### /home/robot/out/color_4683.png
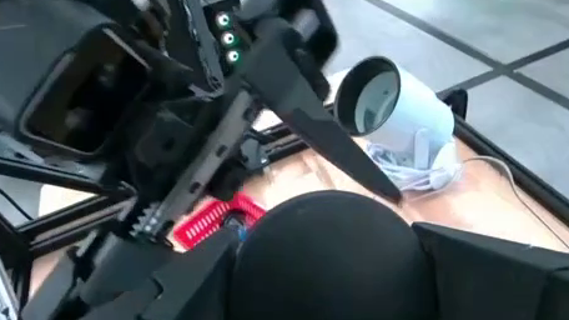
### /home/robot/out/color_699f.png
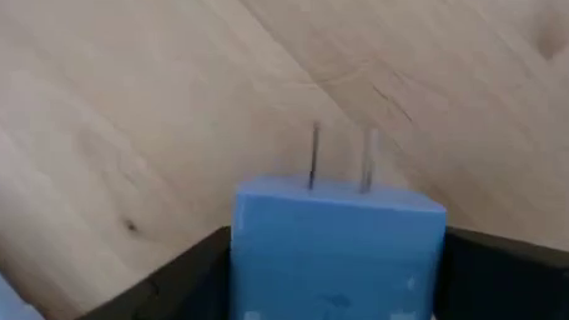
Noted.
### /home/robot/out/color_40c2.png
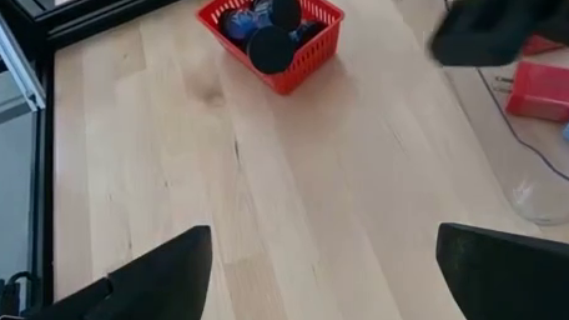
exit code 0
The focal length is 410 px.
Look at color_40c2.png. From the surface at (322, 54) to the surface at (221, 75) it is 13.3 centimeters.
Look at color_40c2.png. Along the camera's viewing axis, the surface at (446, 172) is 38.8 centimeters out.
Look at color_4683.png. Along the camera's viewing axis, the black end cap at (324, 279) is 8.2 centimeters out.
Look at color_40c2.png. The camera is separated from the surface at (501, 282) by 7.9 centimeters.
